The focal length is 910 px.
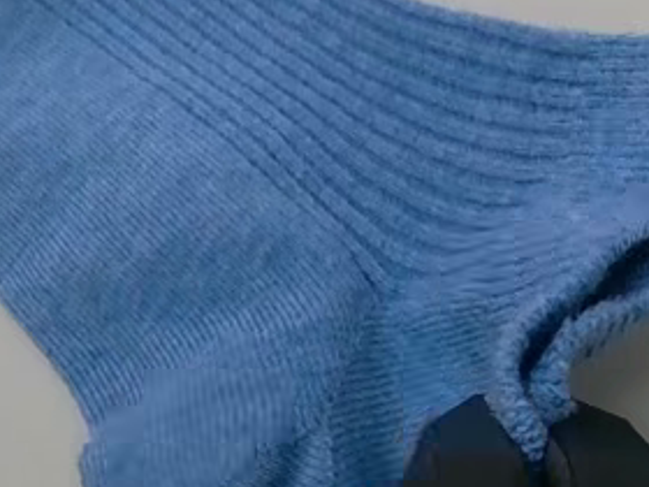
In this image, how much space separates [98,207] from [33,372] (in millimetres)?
27

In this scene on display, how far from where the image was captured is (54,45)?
0.162 m

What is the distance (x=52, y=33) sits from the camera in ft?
0.537

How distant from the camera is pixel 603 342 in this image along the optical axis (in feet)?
0.282

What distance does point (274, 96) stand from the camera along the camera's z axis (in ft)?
0.440

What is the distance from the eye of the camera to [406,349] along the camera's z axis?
10.5cm

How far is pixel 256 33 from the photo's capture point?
0.141m

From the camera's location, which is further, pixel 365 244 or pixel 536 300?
pixel 365 244

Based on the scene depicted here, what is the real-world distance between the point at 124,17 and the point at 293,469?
3.46 inches

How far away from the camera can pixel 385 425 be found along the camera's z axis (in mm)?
102

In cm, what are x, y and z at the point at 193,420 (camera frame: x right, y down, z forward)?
(-1.6, 2.2, 11.1)

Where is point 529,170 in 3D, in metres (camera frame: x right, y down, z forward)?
(0.025, -0.009, 0.108)

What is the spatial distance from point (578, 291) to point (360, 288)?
3.3 cm

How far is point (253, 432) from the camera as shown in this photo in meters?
0.104

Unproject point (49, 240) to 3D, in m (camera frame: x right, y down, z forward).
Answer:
(-0.040, 0.000, 0.141)

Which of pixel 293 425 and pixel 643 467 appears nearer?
pixel 643 467

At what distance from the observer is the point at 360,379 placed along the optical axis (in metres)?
0.105

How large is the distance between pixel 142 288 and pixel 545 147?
0.192 ft

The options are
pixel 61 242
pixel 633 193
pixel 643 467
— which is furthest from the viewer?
pixel 61 242

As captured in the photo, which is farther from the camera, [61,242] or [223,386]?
[61,242]

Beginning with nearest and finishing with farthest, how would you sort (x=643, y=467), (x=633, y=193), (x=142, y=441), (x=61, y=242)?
(x=643, y=467)
(x=633, y=193)
(x=142, y=441)
(x=61, y=242)

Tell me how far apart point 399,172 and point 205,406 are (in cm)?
3.8

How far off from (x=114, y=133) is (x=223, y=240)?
31 mm
